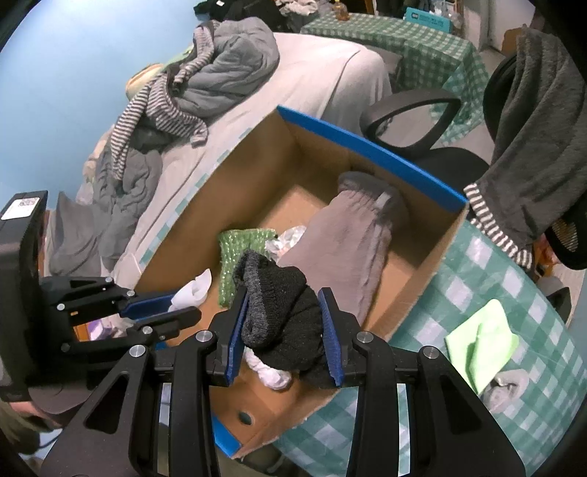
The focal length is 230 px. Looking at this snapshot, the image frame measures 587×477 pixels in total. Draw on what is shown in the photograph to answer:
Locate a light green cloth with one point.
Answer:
[484,341]

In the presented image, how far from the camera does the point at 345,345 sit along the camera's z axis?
7.2 cm

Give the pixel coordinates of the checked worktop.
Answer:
(488, 279)

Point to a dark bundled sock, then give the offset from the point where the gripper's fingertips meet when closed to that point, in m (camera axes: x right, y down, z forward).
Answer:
[279, 312], offset (-0.003, -0.004, -0.035)

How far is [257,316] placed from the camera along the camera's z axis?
0.296 feet

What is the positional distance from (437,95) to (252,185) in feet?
1.52

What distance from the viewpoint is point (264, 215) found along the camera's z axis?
31.7 cm

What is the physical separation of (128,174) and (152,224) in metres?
0.27

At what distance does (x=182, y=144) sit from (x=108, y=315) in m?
0.97

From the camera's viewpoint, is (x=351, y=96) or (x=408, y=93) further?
(x=351, y=96)

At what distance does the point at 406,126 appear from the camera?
1011mm

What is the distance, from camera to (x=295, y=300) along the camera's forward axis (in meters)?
0.10

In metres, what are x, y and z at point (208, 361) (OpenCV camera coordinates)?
(-0.026, 0.043, 0.066)

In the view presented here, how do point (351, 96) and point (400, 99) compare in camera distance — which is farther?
point (351, 96)

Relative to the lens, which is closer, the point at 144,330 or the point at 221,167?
the point at 144,330

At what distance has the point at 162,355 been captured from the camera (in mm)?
68

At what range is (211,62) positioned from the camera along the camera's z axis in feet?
2.44

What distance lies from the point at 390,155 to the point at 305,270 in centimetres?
12.5

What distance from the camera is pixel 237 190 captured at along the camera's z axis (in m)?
0.27

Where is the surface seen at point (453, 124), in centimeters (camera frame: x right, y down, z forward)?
(96.2, -64.5, 89.7)
